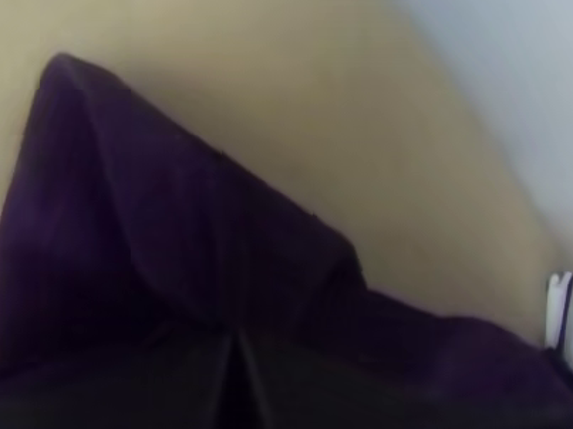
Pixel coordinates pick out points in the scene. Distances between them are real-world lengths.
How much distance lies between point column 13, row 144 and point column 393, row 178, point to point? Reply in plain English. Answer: Around 0.247 m.
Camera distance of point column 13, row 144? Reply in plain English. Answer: Somewhere near 0.145 m.
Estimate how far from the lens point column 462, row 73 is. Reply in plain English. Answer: The depth is 0.682 m.
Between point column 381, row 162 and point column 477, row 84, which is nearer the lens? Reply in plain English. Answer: That's point column 381, row 162.
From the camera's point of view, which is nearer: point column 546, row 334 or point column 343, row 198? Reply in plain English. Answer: I'd say point column 343, row 198.
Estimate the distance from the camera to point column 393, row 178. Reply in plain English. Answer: Looks like 0.329 m.
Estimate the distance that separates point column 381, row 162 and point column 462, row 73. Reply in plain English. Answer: Around 0.449 m.
